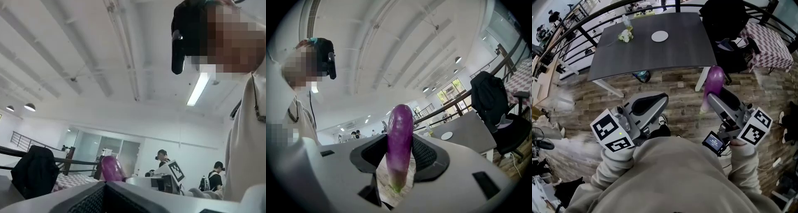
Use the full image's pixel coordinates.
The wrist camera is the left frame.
- camera-to-eggplant at pixel column 109, row 168 distance: 0.19 meters
- the spot at column 195, row 167 range from camera: 2.57 meters
- true distance the spot at column 123, row 130 to the eggplant at pixel column 109, row 168: 3.40 meters
- the spot at column 160, row 83 to the spot at column 195, row 167 straight line: 2.53 meters
- the spot at column 28, row 192 range from camera: 0.45 meters
- d(the spot at column 120, row 49, the spot at column 28, row 192): 2.75 meters
- farther from viewpoint the spot at column 86, row 147 vs the spot at column 123, row 130: The spot at column 86, row 147
